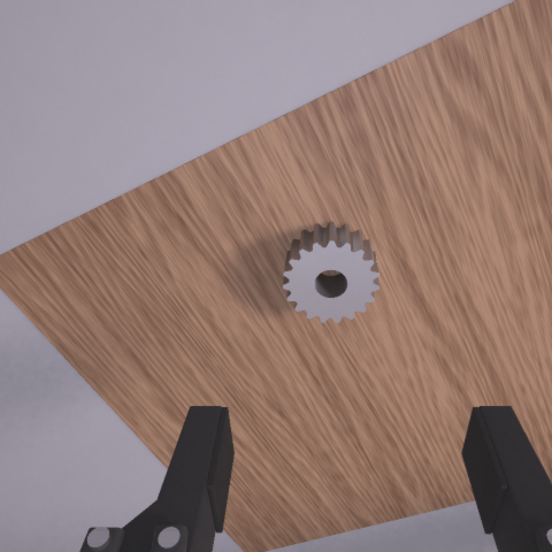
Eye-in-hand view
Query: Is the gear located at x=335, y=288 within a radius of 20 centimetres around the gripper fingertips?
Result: Yes
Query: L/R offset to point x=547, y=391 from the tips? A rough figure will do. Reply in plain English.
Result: The arm's lateral step to align the jaws with point x=547, y=391 is 11 centimetres right.
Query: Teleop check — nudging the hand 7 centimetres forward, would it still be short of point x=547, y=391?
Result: Yes
